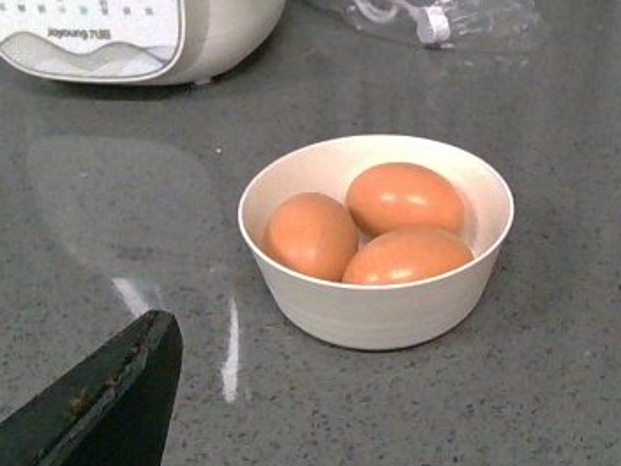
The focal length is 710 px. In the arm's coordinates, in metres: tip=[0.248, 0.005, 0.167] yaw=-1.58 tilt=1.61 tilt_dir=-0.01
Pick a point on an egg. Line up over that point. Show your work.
Egg: pixel (411, 253)
Going straight down, the gripper lands: below the picture
Gap right in the picture ≈ -0.004 m
Gap up in the picture ≈ 0.154 m
Picture right, in the arm's axes = (cos(yaw), sin(yaw)) = (cos(-1.58), sin(-1.58)) = (-0.009, -1.000)
Picture up, in the arm's axes = (-sin(yaw), cos(yaw)) = (1.000, -0.009)
Move = gap right × picture right + gap up × picture up = -0.004 × (-0.009, -1.000) + 0.154 × (1.000, -0.009) = (0.154, 0.003) m
New position = tip + move = (0.248, 0.005) + (0.154, 0.003) = (0.402, 0.008) m
Length of the move = √(0.154² + 0.003²) = 0.154 m
Already lined up (within 0.02 m)? 0.154 ≥ 0.02, so no
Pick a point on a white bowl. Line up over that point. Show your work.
White bowl: pixel (415, 313)
Going straight down, the gripper lands: below the picture
Gap right in the picture ≈ -0.004 m
Gap up in the picture ≈ 0.140 m
Picture right, in the arm's axes = (cos(yaw), sin(yaw)) = (cos(-1.58), sin(-1.58)) = (-0.009, -1.000)
Picture up, in the arm's axes = (-sin(yaw), cos(yaw)) = (1.000, -0.009)
Move = gap right × picture right + gap up × picture up = -0.004 × (-0.009, -1.000) + 0.140 × (1.000, -0.009) = (0.140, 0.003) m
New position = tip + move = (0.248, 0.005) + (0.140, 0.003) = (0.388, 0.008) m
Length of the move = √(0.140² + 0.003²) = 0.140 m
Already lined up (within 0.02 m)? 0.140 ≥ 0.02, so no
